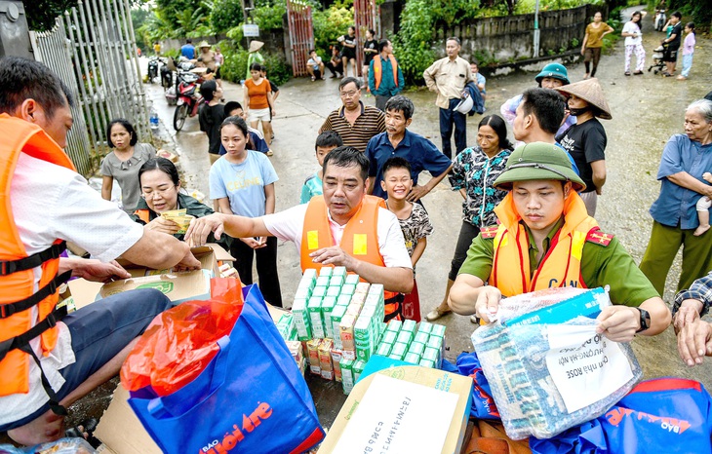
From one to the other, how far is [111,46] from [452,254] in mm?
6813

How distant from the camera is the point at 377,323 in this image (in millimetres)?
1980

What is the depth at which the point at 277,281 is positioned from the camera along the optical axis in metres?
4.29

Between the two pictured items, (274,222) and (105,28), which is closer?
(274,222)

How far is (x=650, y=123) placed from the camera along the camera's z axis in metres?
8.71

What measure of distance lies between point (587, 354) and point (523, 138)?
2.17m

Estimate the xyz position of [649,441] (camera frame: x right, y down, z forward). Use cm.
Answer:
(95, 70, 148)

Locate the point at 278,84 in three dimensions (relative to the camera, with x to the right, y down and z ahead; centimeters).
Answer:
(-263, -485, 1550)

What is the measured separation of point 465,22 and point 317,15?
23.8ft

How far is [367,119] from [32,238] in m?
3.63

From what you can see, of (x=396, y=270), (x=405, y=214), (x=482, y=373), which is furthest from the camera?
(x=405, y=214)

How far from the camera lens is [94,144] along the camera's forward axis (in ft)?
25.3

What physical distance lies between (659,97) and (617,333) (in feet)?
35.5

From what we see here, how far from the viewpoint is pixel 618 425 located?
1533mm

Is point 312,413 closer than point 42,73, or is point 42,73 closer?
point 312,413

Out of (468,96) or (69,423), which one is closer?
(69,423)

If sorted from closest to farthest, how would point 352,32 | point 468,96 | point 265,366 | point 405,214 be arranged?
point 265,366 < point 405,214 < point 468,96 < point 352,32

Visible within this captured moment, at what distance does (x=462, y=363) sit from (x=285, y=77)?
1533 cm

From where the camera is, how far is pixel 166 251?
190 centimetres

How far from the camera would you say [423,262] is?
5.14 meters

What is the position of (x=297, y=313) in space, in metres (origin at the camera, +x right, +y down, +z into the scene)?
(-0.24, 0.36, 1.91)

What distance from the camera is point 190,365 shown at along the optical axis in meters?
1.34

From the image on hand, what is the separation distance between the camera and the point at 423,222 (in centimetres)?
365
